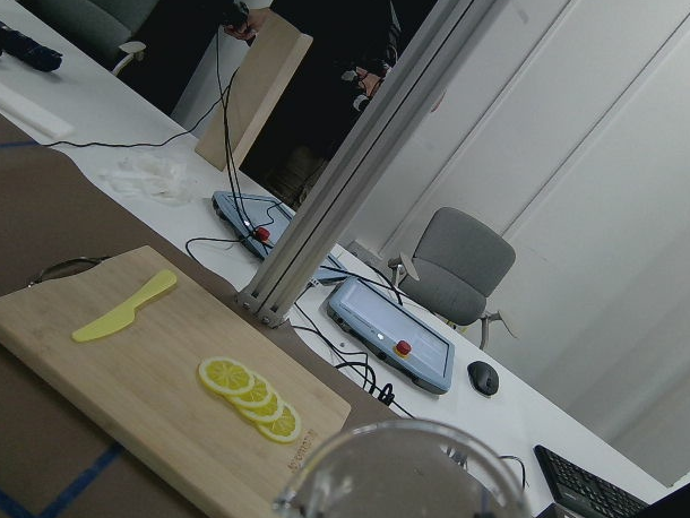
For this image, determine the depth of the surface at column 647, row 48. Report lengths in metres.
2.154 m.
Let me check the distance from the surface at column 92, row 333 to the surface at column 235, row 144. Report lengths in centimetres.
90.0 cm.
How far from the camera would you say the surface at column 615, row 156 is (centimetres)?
229.4 cm.
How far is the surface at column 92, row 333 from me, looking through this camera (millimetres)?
494 mm.
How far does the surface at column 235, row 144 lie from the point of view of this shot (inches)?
51.9 in.
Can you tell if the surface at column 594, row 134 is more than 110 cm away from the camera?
Yep.
